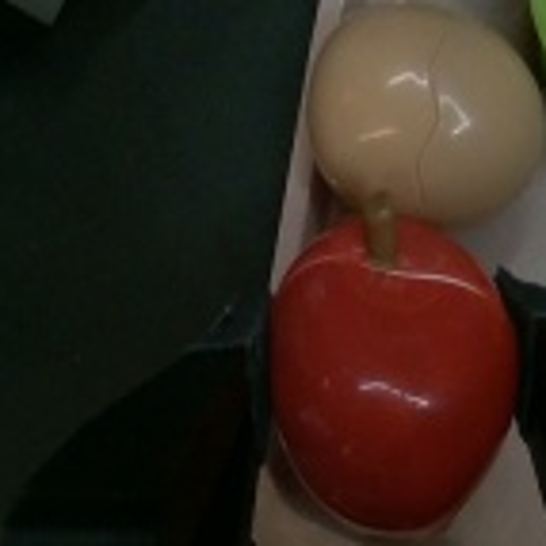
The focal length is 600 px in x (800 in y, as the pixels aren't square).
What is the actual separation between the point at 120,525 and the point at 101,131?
0.449 ft

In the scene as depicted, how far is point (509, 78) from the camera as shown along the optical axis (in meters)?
0.138

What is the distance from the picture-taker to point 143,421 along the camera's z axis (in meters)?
0.092

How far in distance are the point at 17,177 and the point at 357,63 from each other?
0.383 feet

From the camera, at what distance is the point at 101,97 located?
19.4 centimetres

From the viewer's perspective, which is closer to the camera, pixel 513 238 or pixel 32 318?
pixel 513 238

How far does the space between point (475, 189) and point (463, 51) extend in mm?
25

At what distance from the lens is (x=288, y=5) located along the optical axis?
7.20 inches

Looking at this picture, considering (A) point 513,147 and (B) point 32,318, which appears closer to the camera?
(A) point 513,147

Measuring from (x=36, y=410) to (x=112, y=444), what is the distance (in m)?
0.128

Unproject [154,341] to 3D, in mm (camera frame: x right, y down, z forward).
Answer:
(-36, 16, 195)

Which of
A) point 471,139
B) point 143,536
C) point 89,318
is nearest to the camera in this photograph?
point 143,536

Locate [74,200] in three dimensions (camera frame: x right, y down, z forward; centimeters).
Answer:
(-6.1, -1.7, 19.7)

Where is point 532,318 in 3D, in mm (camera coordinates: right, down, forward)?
(51, 7, 113)

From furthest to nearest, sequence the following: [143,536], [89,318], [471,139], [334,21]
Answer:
[89,318], [334,21], [471,139], [143,536]

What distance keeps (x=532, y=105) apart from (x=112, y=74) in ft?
0.414

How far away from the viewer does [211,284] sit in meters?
0.192

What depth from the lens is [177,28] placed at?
18.9 centimetres

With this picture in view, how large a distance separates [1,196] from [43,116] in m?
0.023

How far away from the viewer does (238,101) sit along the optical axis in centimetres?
18.7

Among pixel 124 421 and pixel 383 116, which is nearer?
pixel 124 421

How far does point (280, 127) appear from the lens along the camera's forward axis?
0.608ft

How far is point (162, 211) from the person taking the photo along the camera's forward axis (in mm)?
193
